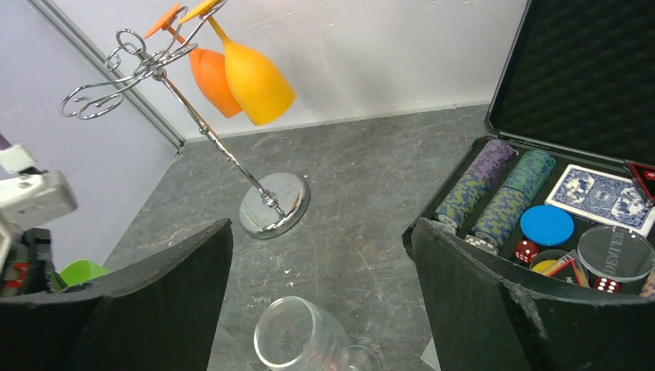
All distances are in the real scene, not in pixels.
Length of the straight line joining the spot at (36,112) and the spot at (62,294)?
88.9 centimetres

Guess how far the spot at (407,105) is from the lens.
66.9 centimetres

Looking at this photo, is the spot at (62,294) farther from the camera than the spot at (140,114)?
no

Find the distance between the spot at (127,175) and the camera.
89.1 centimetres

